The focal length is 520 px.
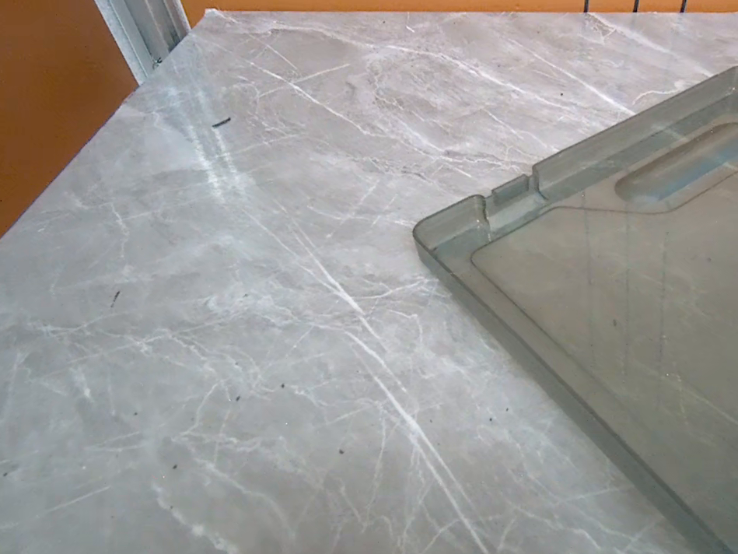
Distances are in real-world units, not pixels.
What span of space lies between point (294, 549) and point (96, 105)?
363 millimetres

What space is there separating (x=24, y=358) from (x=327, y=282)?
0.395 ft

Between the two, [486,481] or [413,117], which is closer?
[486,481]

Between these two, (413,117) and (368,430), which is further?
(413,117)

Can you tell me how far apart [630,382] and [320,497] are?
0.376ft

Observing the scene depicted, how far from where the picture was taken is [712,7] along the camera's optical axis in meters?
0.355

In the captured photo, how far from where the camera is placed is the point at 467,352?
0.201 metres

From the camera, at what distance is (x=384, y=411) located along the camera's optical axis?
193mm

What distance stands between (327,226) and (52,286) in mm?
122

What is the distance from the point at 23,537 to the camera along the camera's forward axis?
19.2 centimetres

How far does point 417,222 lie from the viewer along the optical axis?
0.257 m

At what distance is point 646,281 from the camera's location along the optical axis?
204mm

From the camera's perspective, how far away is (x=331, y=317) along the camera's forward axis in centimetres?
22.7

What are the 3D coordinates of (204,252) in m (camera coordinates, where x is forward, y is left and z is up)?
(0.269, 0.072, 0.010)

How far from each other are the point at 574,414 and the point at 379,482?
0.071 metres

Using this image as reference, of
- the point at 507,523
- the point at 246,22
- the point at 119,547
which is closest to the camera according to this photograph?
the point at 507,523

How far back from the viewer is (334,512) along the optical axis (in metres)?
0.173

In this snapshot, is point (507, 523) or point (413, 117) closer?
point (507, 523)

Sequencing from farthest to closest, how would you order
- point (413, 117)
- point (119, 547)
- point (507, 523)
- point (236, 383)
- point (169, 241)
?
1. point (413, 117)
2. point (169, 241)
3. point (236, 383)
4. point (119, 547)
5. point (507, 523)

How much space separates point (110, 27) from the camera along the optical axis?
0.439 metres

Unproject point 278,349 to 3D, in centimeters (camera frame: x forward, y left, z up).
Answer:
(22.1, 3.3, -2.8)

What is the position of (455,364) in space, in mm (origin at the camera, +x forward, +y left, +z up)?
(199, -34, -32)

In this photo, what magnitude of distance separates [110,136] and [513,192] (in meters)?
0.246
